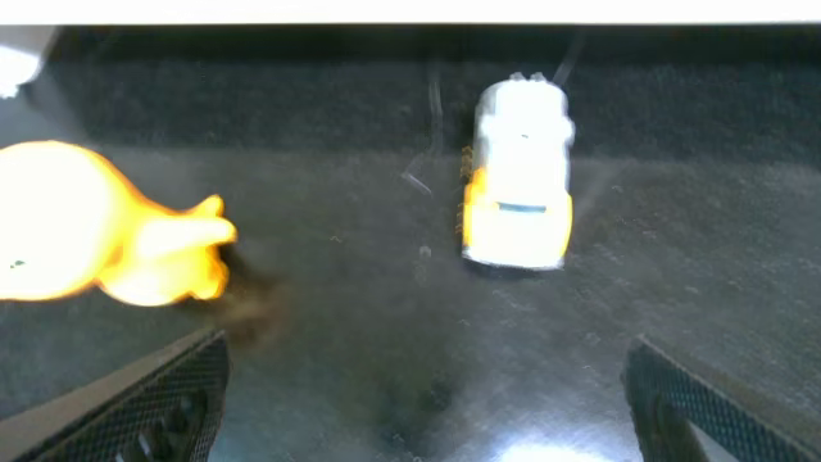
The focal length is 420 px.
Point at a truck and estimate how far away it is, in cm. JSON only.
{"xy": [517, 176], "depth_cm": 23.0}
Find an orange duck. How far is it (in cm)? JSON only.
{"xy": [76, 244], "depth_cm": 17.2}
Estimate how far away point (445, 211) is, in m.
0.298
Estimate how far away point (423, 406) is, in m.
0.249
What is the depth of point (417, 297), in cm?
27.5
